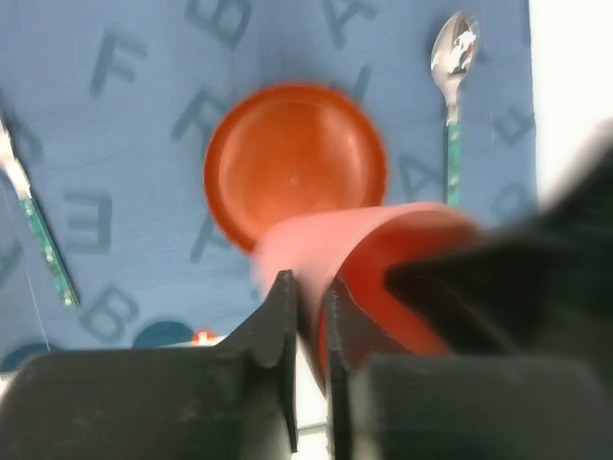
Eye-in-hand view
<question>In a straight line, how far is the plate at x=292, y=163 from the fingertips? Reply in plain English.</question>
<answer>Close to 23.3 cm.</answer>
